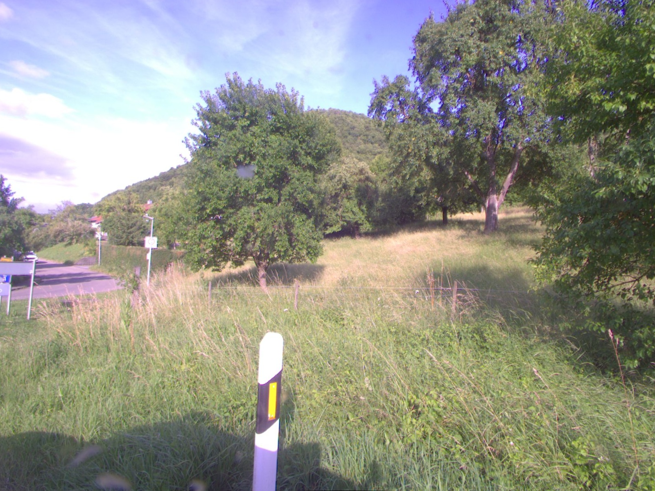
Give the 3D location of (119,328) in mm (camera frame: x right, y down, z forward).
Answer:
(-3483, 1347, 6859)

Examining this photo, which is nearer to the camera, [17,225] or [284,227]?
[284,227]

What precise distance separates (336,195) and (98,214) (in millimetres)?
44359

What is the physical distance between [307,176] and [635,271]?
10274 mm

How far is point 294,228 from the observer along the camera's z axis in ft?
45.3

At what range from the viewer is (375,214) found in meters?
35.1

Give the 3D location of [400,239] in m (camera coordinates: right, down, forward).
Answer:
(5.48, -0.44, 30.09)

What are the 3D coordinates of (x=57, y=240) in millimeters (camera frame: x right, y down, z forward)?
(-46893, -780, 71881)

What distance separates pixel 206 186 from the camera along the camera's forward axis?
12.8 metres

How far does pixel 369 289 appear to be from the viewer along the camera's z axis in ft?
43.5

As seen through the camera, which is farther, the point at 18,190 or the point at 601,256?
the point at 18,190

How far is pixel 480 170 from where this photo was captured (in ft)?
91.2

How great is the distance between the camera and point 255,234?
14451 millimetres

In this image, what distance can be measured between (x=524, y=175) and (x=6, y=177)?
3280cm

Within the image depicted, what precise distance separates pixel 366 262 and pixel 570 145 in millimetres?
17753

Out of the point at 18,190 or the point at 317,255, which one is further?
the point at 18,190

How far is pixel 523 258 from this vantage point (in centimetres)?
1594

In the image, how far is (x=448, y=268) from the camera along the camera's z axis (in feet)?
55.3

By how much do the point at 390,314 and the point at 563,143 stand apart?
14.7 feet

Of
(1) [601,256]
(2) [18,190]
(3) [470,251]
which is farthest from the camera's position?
(2) [18,190]

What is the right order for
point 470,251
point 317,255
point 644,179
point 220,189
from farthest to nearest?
point 470,251 > point 317,255 > point 220,189 > point 644,179

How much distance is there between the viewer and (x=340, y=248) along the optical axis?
108 feet

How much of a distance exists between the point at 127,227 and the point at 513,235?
139 ft
